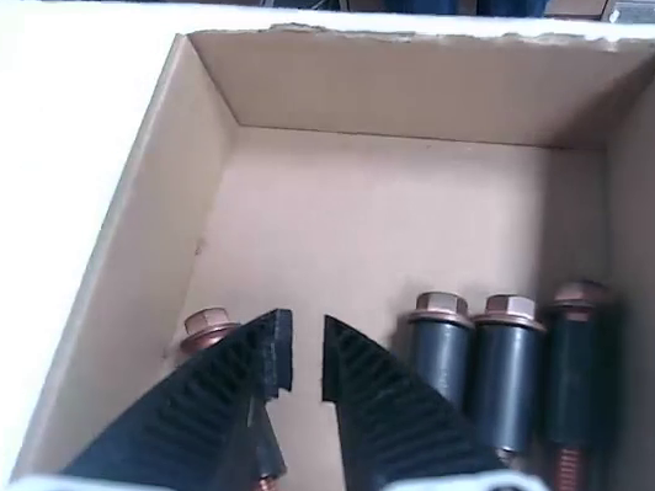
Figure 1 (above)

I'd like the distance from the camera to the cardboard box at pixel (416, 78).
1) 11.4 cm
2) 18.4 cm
2)
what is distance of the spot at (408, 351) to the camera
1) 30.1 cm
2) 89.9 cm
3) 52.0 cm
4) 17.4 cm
4)
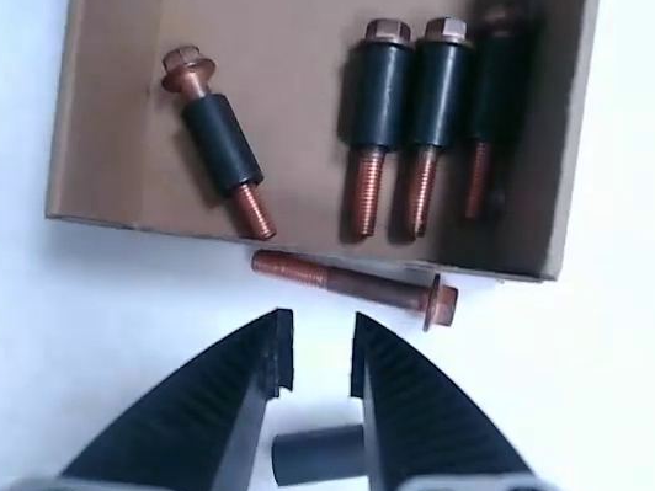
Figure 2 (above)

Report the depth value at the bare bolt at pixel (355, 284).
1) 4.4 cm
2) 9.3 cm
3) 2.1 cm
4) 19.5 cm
4)
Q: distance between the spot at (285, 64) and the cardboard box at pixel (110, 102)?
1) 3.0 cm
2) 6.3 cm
2)
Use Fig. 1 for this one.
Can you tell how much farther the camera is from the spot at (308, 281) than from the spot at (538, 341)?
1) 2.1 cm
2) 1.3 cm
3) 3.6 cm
3)
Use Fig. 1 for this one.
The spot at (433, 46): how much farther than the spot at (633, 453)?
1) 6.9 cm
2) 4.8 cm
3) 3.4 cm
3)
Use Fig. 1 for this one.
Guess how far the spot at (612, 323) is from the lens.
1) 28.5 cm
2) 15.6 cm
2)
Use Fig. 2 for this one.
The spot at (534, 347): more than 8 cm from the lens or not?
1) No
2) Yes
2)
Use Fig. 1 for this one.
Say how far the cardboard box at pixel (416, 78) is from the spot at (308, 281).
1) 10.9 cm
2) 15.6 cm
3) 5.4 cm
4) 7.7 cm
4)
